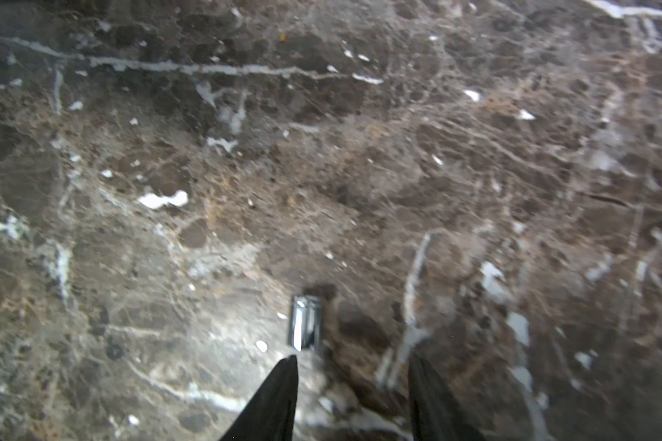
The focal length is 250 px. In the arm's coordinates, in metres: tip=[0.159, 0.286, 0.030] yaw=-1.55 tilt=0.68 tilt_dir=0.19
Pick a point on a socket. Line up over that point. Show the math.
Socket: pixel (305, 322)
Spot straight below the gripper: (357, 351)
Error right in the picture ≈ -0.021 m
Error up in the picture ≈ 0.013 m
Picture right, in the arm's axes = (cos(yaw), sin(yaw)) = (cos(-1.55), sin(-1.55)) = (0.021, -1.000)
Picture up, in the arm's axes = (-sin(yaw), cos(yaw)) = (1.000, 0.021)
Move = error right * picture right + error up * picture up = -0.021 * (0.021, -1.000) + 0.013 * (1.000, 0.021) = (0.013, 0.021) m
New position = tip + move = (0.159, 0.286) + (0.013, 0.021) = (0.172, 0.307) m
Distance to move = sqrt(0.013^2 + 0.021^2) = 0.025 m
Lined up before the move (within 0.02 m)? 0.025 >= 0.02, so no
